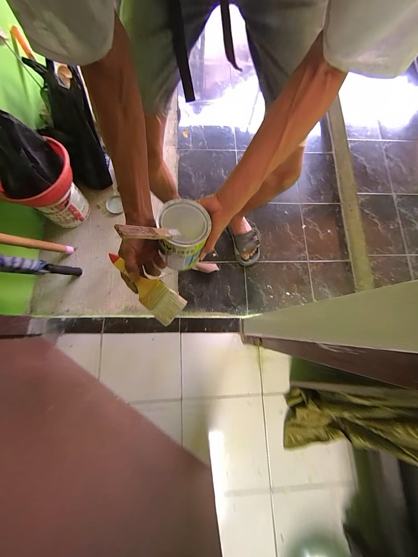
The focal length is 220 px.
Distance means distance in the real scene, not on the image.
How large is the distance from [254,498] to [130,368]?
24.80 inches

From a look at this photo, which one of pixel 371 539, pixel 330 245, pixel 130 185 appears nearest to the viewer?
pixel 130 185

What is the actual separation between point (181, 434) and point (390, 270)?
3.479ft

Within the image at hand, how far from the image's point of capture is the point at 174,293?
417 mm

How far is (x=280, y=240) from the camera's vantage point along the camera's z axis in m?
1.043

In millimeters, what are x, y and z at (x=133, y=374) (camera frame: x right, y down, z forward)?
(-287, 365, 838)

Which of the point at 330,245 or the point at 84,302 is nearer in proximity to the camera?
the point at 84,302

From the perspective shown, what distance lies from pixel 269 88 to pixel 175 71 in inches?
8.07

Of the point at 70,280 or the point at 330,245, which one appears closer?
the point at 70,280

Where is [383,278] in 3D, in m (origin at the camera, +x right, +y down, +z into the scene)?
(0.726, 0.002, 0.919)

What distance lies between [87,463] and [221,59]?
189.6 centimetres

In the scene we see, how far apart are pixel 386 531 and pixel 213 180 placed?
4.555ft

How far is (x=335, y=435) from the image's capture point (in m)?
0.801

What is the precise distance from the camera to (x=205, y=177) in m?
1.093

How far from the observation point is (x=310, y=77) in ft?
0.993

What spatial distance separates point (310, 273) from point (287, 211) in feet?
1.047

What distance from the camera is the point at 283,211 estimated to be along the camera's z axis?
3.521 feet

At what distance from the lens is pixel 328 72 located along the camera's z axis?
0.942 feet

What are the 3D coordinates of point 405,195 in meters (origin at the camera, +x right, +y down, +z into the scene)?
(0.912, -0.384, 1.029)

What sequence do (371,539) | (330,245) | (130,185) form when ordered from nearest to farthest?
(130,185) → (371,539) → (330,245)

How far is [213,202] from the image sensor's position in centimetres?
44.7

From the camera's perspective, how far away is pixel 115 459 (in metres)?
0.723

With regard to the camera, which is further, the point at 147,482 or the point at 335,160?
the point at 335,160
